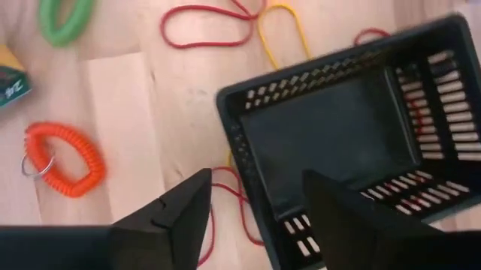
To point the jaws dead-on at the black slotted basket at 363,115, how much should they move horizontally and vertically in the gripper's frame? I need it in millimetres.
Answer: 89 mm to the right, then 2 mm up
What's the remaining forward stroke to the black slotted basket at 363,115? I need it in millimetres.
Answer: approx. 94 mm
What lateral offset do the fingertips have to make up to be aligned with the orange coil at 40,130? I need it in millimetres.
Answer: 152 mm to the left
